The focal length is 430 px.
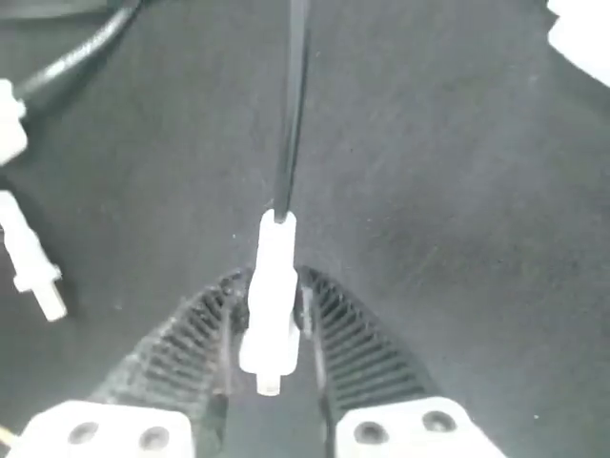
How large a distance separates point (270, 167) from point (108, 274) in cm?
8.5

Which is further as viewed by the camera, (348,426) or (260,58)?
(260,58)

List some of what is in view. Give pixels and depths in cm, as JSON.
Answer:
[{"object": "plug", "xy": [272, 287], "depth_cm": 11.9}]

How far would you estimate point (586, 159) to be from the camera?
17.4 centimetres

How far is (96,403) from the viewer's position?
80 mm

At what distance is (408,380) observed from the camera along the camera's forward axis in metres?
0.09

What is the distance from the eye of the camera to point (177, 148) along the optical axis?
0.17 meters

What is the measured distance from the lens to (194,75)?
0.541 feet

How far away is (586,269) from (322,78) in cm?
13.9

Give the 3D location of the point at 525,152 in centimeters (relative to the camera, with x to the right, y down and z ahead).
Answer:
(9.0, -2.8, 17.3)

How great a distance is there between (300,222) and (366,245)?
1.17 inches

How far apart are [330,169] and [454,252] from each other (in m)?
0.06

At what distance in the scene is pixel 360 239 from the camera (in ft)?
0.60

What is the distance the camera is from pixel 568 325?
194mm

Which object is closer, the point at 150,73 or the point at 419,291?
the point at 150,73

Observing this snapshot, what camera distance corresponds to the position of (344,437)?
0.239ft

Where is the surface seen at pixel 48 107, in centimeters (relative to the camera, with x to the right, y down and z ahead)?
(-9.7, -4.4, 16.8)

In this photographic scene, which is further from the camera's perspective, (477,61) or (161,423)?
(477,61)
